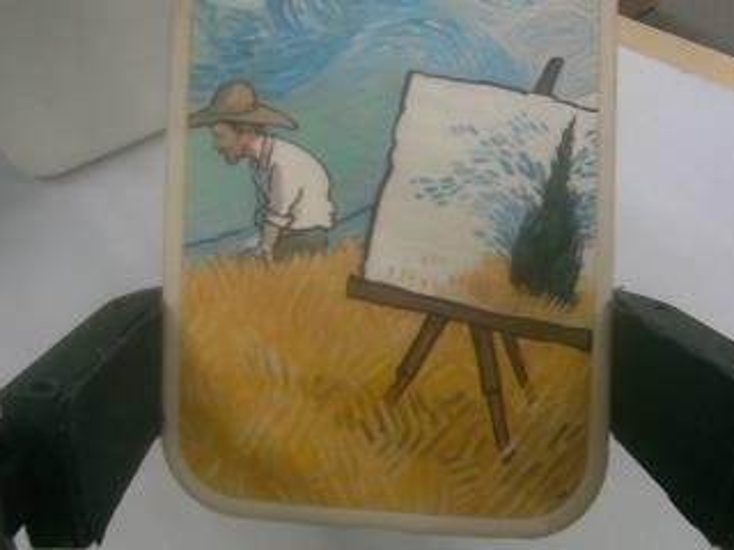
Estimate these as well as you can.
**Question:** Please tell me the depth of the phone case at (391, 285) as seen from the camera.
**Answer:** Roughly 3.0 in from the viewpoint.

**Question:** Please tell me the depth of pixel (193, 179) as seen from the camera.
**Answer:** Roughly 3.0 in from the viewpoint.

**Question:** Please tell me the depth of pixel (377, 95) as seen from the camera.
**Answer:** Roughly 3.0 in from the viewpoint.

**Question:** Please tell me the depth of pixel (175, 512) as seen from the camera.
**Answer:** Roughly 6.4 in from the viewpoint.

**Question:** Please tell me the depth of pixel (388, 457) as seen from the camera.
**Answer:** Roughly 3.0 in from the viewpoint.

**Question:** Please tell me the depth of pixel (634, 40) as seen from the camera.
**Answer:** Roughly 16.4 in from the viewpoint.

